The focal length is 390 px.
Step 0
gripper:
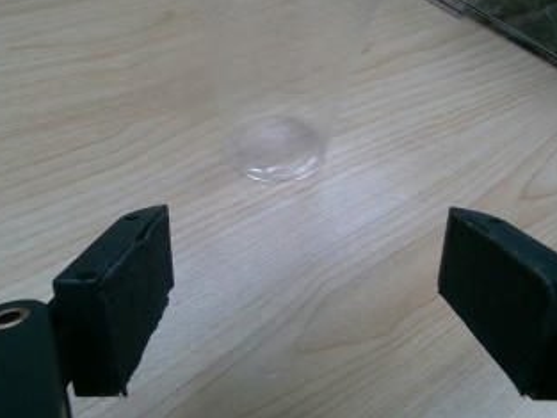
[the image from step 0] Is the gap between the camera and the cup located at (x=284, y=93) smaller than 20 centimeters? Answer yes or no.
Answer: yes
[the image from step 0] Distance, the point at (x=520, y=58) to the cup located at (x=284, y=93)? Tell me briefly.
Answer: Close to 20.7 centimeters.
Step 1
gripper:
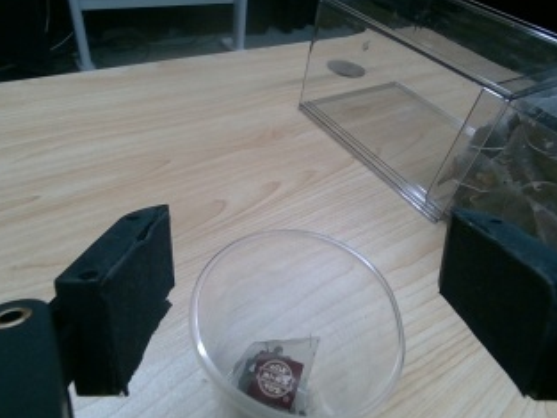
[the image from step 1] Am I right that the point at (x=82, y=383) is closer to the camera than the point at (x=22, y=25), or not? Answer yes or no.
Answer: yes
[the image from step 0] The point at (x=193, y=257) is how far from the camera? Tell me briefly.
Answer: Approximately 14.5 centimeters.
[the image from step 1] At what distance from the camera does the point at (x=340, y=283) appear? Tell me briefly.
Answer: Maybe 15.6 centimeters.
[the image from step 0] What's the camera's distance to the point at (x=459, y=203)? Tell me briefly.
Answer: Looks like 17.2 centimeters.
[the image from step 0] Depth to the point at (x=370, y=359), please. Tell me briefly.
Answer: 12.8 centimeters from the camera.
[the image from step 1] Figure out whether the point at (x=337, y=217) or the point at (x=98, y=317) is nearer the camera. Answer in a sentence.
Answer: It looks like the point at (x=98, y=317) is nearer.
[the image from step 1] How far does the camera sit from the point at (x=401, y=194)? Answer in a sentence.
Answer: That's 32.2 centimeters.
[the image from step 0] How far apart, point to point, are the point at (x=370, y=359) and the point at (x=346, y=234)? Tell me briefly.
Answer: About 5.0 centimeters, straight-line.
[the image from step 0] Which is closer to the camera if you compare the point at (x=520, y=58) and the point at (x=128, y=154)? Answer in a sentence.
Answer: Pretty sure it's the point at (x=128, y=154).
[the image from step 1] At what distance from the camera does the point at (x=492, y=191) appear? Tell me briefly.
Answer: Approximately 26.9 centimeters.
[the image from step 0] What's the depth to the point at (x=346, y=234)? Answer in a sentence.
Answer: The point at (x=346, y=234) sits about 15.7 centimeters away.
